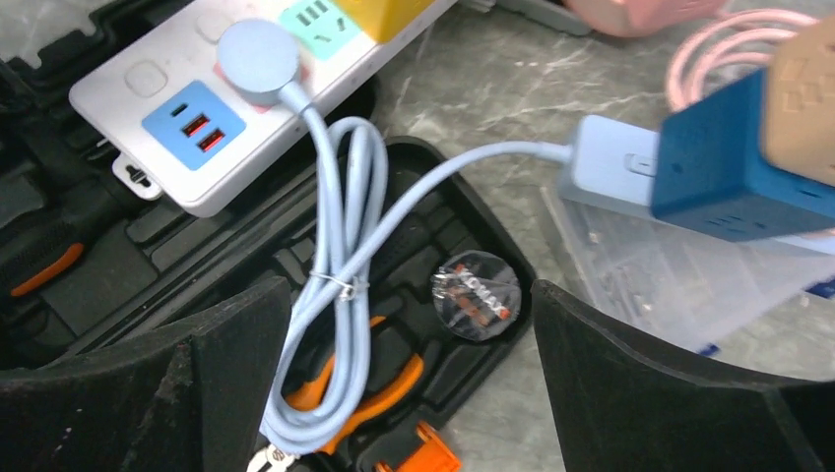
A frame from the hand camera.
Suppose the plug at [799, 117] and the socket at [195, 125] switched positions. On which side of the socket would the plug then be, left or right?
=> left
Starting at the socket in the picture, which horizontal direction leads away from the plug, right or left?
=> left
